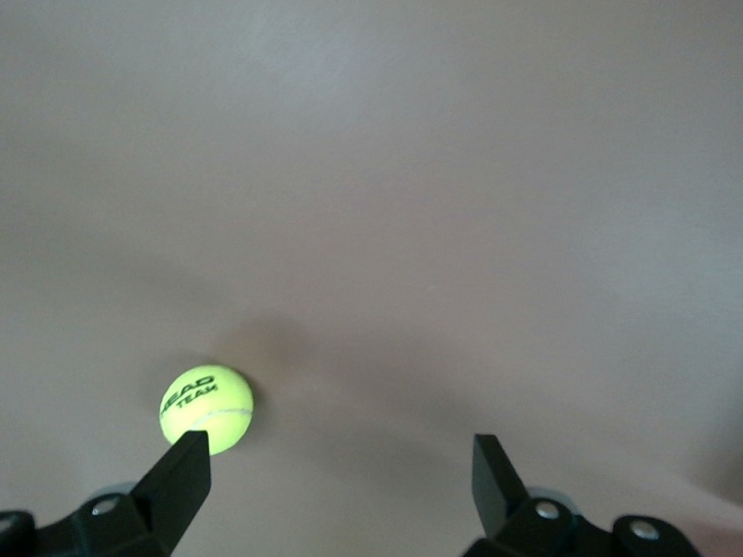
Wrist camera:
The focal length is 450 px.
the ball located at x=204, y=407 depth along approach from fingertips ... 0.147m
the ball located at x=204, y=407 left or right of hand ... left
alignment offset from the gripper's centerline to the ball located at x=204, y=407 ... left 0.107m; down 0.047m
